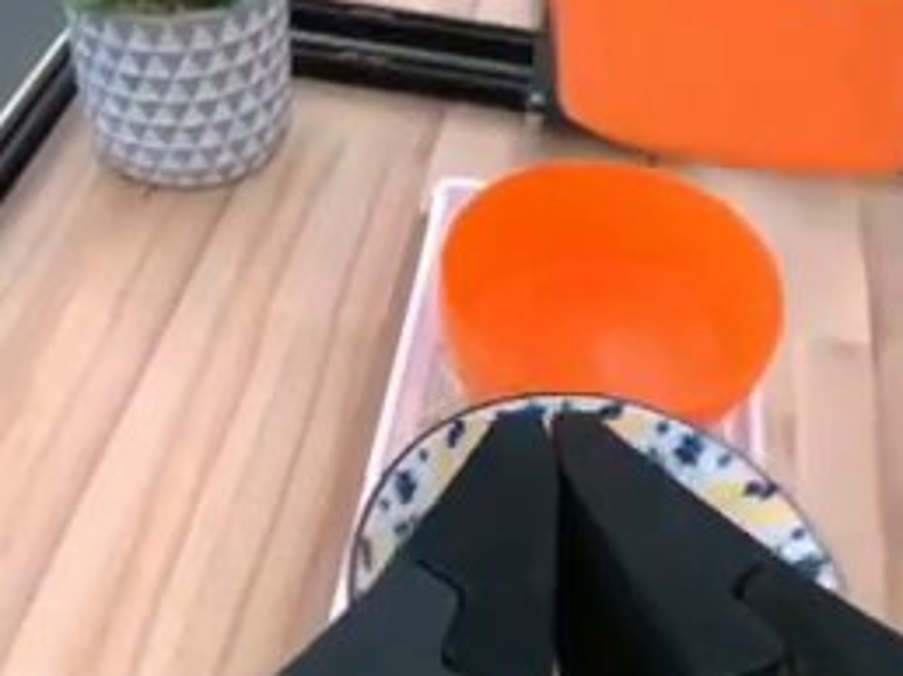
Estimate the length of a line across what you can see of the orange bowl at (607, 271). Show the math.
True size ≈ 11.8 cm
Opposite edges: (444, 269), (781, 306)
Size in the image = sqrt((781 - 444)^2 + (306 - 269)^2) = 339 px
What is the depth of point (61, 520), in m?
0.547
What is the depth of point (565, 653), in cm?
9.1
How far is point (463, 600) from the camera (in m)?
0.068
